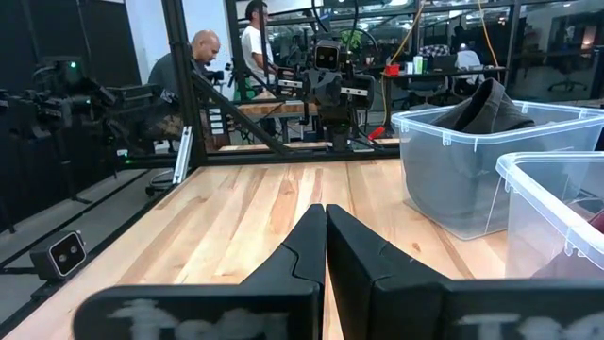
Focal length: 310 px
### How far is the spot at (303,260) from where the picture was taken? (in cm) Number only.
6.7

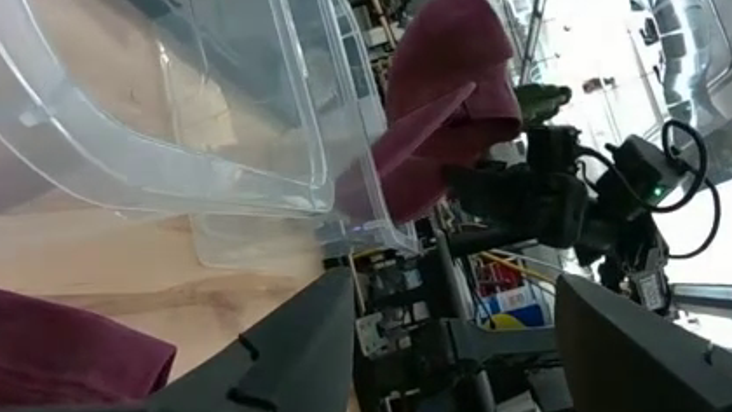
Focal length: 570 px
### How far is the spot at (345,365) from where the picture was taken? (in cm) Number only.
9.4

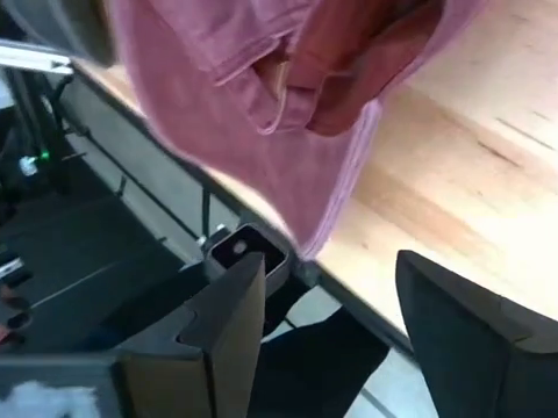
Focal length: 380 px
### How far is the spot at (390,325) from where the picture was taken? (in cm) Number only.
24.3

